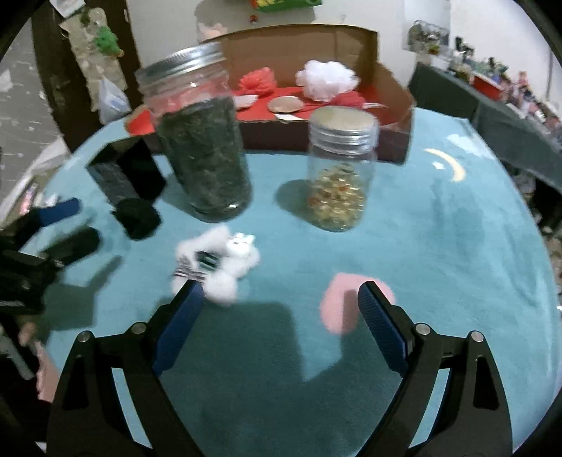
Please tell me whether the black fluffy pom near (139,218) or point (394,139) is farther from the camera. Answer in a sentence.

Between the black fluffy pom near (139,218) and point (394,139), the greater distance from the camera belongs to point (394,139).

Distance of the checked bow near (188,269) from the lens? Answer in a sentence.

The distance between the camera and the checked bow near (188,269) comes out to 133 mm.

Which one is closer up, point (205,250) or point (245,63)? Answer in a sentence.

In the depth comparison of point (205,250) and point (245,63), the closer one is point (205,250).

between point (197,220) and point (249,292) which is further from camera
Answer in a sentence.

Between point (249,292) and point (197,220), the one that lies farther from the camera is point (197,220).

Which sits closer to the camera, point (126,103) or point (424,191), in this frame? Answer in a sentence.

Of point (424,191) and point (126,103), the one nearer the lens is point (424,191).

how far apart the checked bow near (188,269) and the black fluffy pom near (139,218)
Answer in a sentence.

Between the checked bow near (188,269) and the black fluffy pom near (139,218), the distance is 63 mm.

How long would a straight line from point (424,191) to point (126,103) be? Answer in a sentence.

The direct distance between point (424,191) and point (126,103) works out to 1487 mm.

